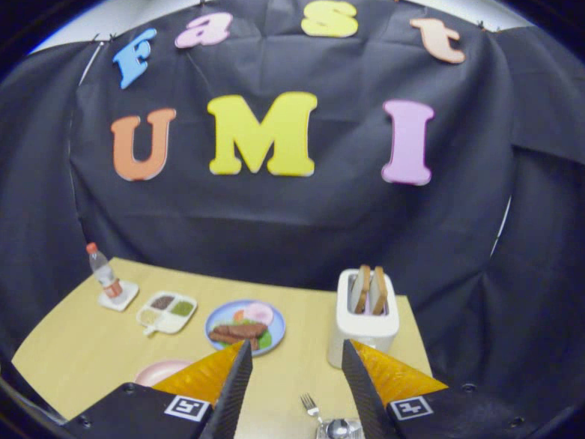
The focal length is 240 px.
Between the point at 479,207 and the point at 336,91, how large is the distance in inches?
25.14

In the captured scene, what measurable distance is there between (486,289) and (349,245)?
0.575 metres

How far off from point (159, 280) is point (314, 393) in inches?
25.57

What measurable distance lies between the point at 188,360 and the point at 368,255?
0.669m

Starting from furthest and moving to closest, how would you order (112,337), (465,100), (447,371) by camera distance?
1. (447,371)
2. (465,100)
3. (112,337)

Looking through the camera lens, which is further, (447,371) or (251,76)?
(447,371)

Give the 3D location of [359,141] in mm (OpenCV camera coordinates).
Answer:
(192, -270, 662)

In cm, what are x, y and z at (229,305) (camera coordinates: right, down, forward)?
(-17.6, 26.5, 60.8)

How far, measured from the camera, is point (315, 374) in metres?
0.420

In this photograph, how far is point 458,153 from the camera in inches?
24.02

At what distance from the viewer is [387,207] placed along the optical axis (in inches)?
28.37

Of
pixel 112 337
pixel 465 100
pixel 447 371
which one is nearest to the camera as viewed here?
pixel 112 337

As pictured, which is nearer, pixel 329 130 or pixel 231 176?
pixel 329 130

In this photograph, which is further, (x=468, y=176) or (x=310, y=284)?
(x=310, y=284)

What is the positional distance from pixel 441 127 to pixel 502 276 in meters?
0.610

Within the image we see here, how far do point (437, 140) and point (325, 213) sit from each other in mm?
452

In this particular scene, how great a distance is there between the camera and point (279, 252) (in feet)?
2.713

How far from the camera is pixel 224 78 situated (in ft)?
2.082

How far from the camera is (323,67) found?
1.936 feet

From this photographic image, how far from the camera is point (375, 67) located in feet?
1.846

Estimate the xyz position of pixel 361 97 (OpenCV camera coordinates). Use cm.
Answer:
(19.7, -42.4, 61.3)

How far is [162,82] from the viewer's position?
65.5cm

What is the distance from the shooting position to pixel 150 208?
0.822 m
